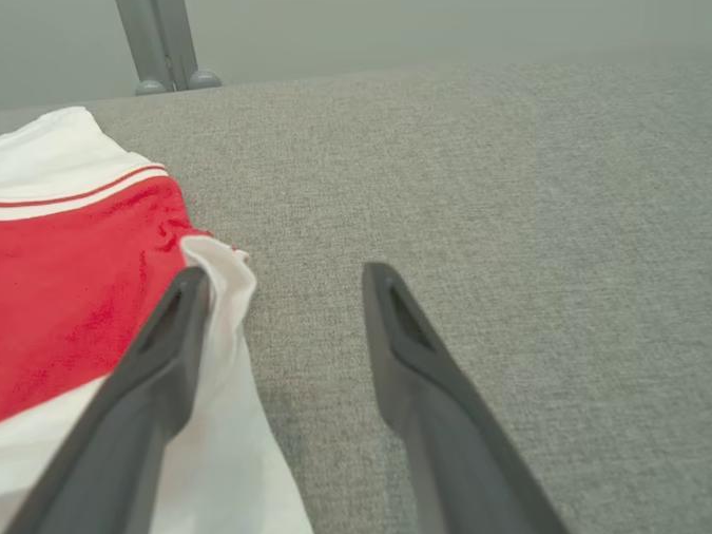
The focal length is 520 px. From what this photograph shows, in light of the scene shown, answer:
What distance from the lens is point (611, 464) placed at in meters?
0.154

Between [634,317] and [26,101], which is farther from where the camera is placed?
[26,101]

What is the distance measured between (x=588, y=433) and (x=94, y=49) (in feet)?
2.013

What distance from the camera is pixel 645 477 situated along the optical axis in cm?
15.2

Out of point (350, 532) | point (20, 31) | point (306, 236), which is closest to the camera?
point (350, 532)

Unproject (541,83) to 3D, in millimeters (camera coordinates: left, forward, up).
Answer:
(-105, 313, 105)

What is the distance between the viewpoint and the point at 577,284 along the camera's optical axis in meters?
0.198

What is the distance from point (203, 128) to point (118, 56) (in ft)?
1.286

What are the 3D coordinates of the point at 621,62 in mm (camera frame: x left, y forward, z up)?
(-161, 339, 125)

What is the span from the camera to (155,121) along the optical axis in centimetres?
27.9

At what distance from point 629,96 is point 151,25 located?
488 mm

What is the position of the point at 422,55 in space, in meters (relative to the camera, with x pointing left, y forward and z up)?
(-0.081, 0.644, 0.258)

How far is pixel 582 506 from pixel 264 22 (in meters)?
0.576

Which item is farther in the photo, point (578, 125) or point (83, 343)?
point (578, 125)

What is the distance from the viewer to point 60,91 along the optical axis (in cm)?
57.4

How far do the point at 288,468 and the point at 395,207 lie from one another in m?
0.118

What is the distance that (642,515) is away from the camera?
14.6cm

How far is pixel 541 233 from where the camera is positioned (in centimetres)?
21.6

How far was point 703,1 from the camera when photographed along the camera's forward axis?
0.673 meters

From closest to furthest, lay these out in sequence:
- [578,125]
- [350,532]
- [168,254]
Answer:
[350,532]
[168,254]
[578,125]

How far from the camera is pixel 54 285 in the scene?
0.556 ft

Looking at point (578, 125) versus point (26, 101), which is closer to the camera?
point (578, 125)
